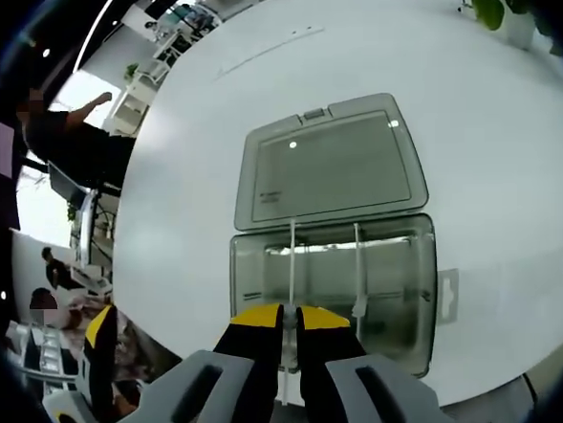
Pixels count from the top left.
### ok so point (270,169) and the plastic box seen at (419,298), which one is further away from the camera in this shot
point (270,169)

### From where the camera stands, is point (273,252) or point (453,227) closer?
point (453,227)

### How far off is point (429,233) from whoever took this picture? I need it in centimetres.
10.2

